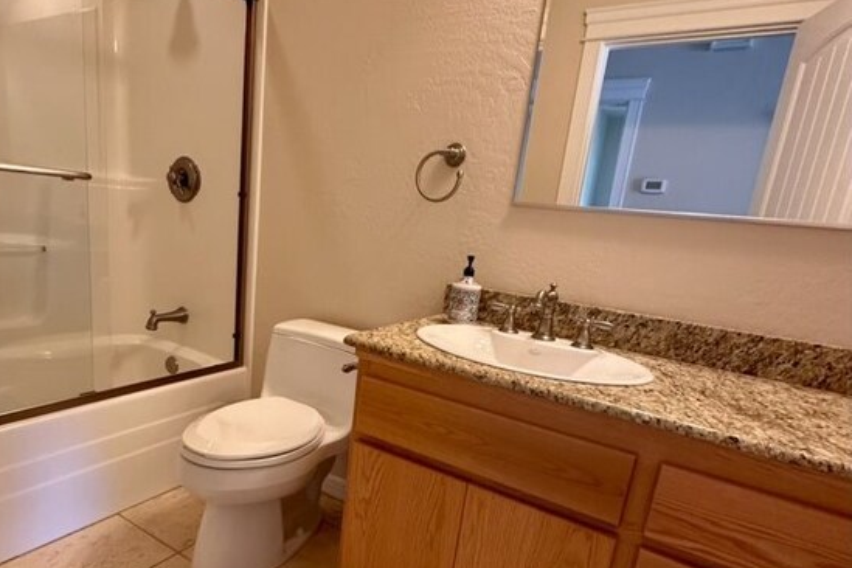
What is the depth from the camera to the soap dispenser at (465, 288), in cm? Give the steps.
Edge pixels: (469, 253), (462, 324)
Real span across the line of sight ≈ 19.7 cm
Apparent span = sqrt((469 - 462)^2 + (324 - 253)^2) = 71 px
Focal length ≈ 520 px
Depth = focal length * real span / apparent span = 520 * 19.7 / 71 = 144.3 cm
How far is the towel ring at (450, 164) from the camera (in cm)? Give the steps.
Edge pixels: (439, 148), (439, 204)
Real span across the line of sight ≈ 16.5 cm
Apparent span = 204 - 148 = 56 px
Depth = focal length * real span / apparent span = 520 * 16.5 / 56 = 153.2 cm
